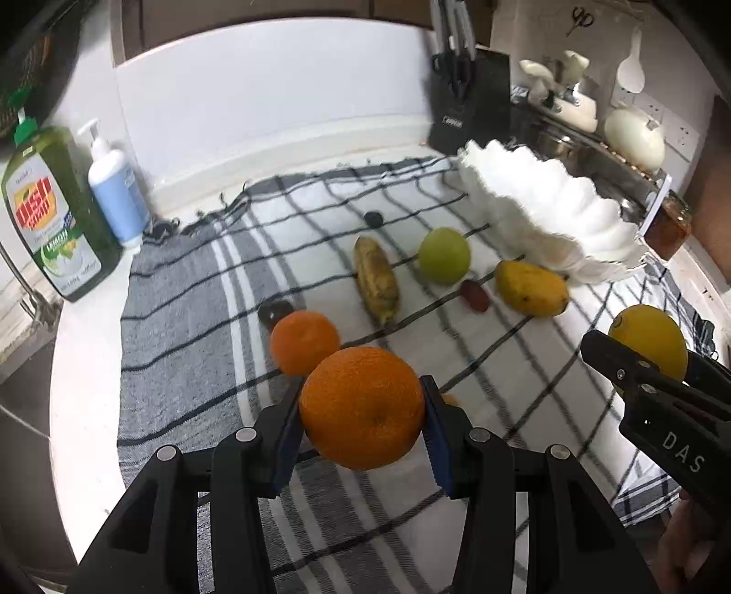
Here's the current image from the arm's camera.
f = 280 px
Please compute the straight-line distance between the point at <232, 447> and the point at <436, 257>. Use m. I'd say 0.203 m.
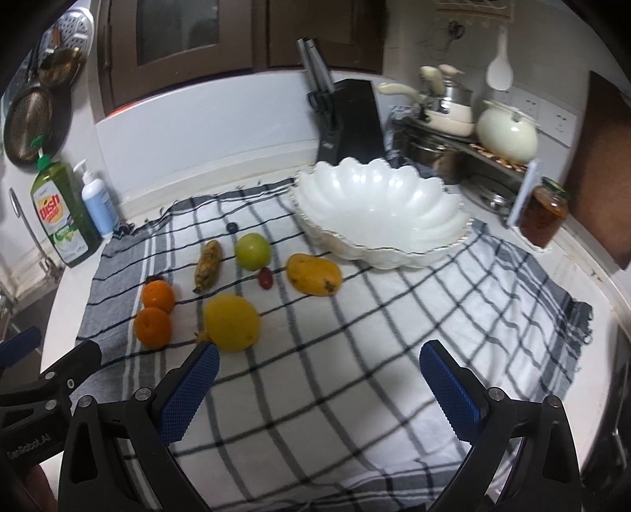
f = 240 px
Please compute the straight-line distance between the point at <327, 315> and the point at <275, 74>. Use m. I'd say 0.514 m.
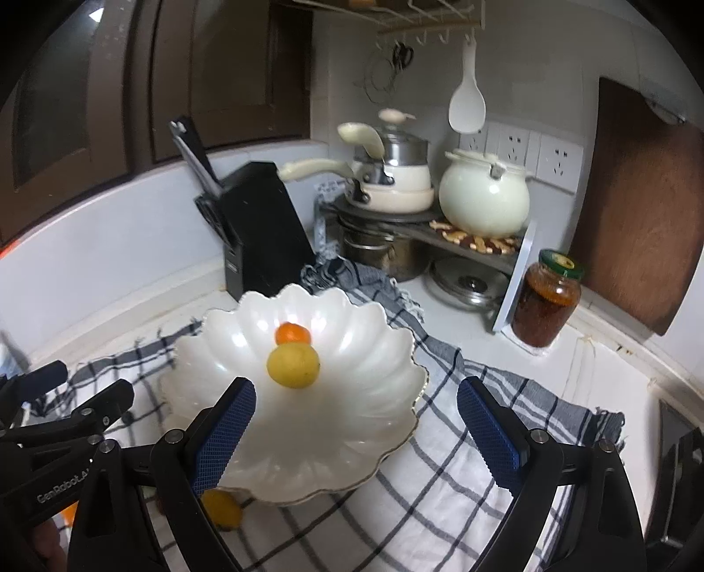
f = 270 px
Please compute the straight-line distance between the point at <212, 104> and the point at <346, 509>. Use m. I'd say 0.657 m.
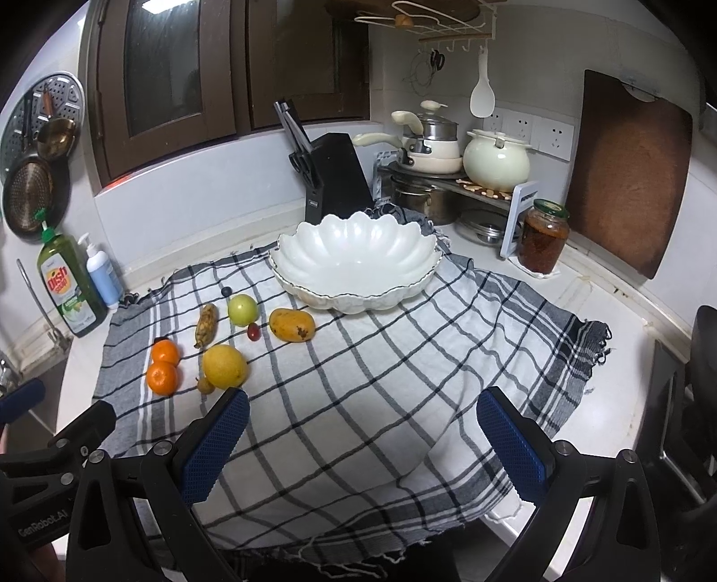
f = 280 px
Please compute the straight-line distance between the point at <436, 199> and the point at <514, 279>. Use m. I'd say 0.291 m.
